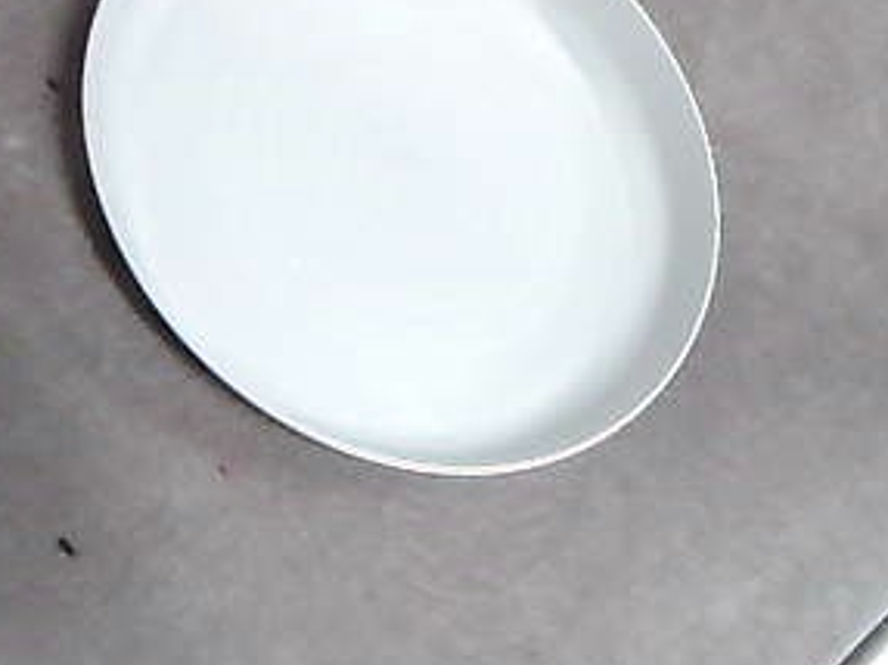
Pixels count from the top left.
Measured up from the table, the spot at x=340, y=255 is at 0 centimeters.
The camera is 34 centimeters above the table.
